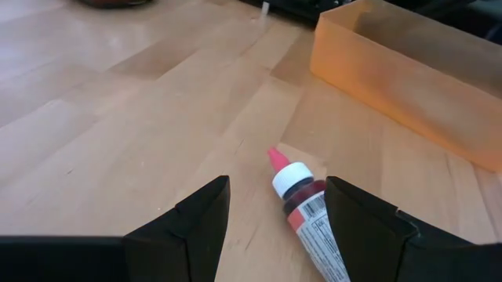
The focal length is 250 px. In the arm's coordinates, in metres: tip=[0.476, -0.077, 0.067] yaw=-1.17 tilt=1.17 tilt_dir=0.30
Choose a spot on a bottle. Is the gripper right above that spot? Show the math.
Bottle: at (300, 190)
Spot straight below the gripper: (244, 256)
Offset right in the image ≈ 0.029 m
Offset up in the image ≈ 0.030 m
Image right, in the arm's axes = (cos(yaw), sin(yaw)) = (cos(-1.17), sin(-1.17)) = (0.390, -0.921)
Image up, in the arm's axes = (-sin(yaw), cos(yaw)) = (0.921, 0.390)
Move = offset right · image right + offset up · image up = 0.029 · (0.390, -0.921) + 0.030 · (0.921, 0.390) = (0.039, -0.015) m
Goal = tip + move = (0.476, -0.077) + (0.039, -0.015) = (0.515, -0.092) m
Length of the move = √(0.039² + (-0.015)²) = 0.042 m
Lined up (within 0.02 m)? 0.042 ≥ 0.02, so no
